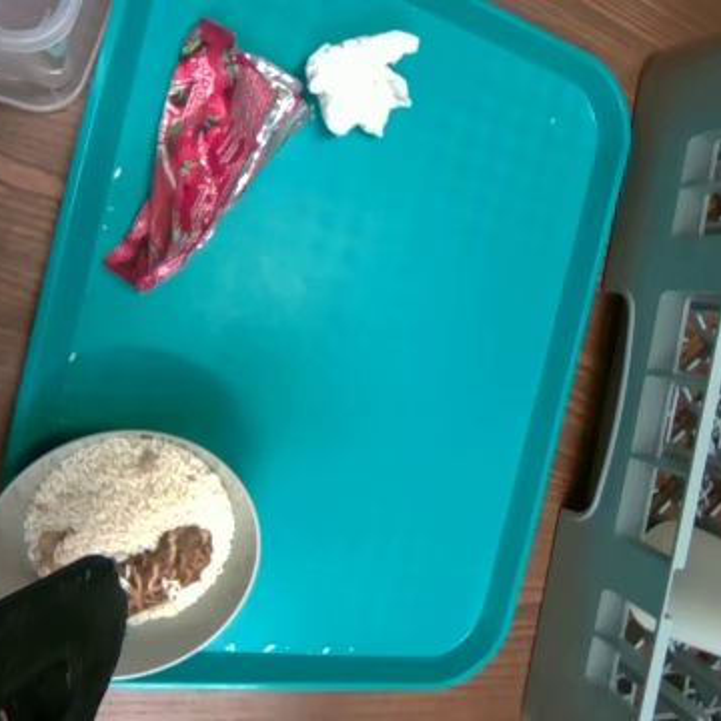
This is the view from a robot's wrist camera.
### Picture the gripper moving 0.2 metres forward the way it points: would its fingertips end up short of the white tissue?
Yes.

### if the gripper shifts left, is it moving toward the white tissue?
Yes.

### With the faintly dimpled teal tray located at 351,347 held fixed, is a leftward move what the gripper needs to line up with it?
Yes.

